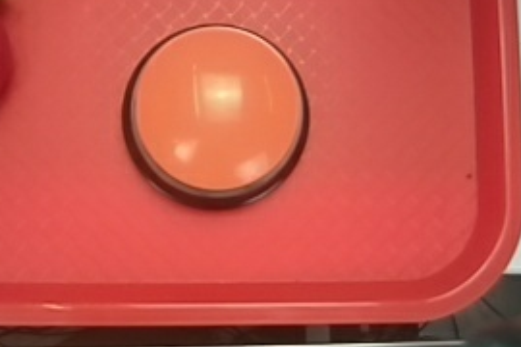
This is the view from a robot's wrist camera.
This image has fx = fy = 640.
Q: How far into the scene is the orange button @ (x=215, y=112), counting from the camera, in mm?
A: 275 mm.
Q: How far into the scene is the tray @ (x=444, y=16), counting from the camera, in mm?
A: 319 mm.
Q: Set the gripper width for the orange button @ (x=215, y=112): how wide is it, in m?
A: 0.079 m.
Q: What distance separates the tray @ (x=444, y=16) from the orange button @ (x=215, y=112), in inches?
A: 5.3 in.
